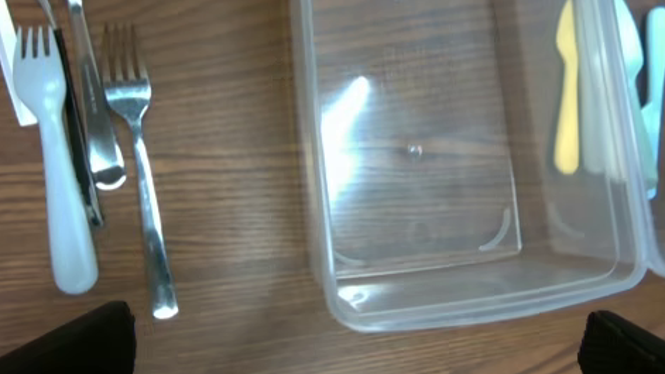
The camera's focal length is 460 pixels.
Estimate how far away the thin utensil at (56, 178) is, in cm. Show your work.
Real span ≈ 15.7 cm
Edge pixels: (30, 29), (77, 293)
Span in pixels = √((77 - 30)² + (293 - 29)²) = 268 px
Distance = focal length × real span / span in pixels = 460 × 15.7 / 268 = 26.9 cm
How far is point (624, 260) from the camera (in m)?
0.257
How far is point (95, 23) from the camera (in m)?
0.283
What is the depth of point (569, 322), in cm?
34.8
